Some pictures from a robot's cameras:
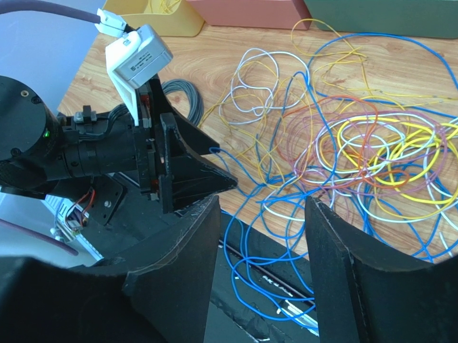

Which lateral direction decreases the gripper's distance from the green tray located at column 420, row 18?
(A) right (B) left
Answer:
A
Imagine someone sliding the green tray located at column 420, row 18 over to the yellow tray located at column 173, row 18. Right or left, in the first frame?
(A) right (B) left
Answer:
B
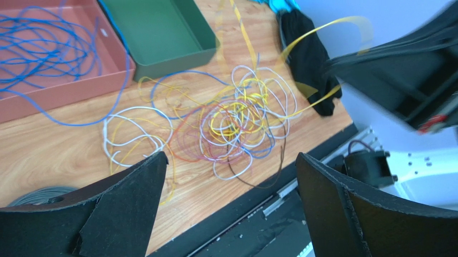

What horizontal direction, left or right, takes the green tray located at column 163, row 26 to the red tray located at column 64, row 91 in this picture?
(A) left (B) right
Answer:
A
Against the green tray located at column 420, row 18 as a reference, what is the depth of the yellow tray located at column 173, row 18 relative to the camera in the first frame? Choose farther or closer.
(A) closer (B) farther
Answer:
B
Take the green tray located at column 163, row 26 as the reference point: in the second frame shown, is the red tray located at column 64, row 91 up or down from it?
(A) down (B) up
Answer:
A
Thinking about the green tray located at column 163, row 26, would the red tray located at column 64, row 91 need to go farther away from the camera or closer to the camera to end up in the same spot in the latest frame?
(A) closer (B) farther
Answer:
B
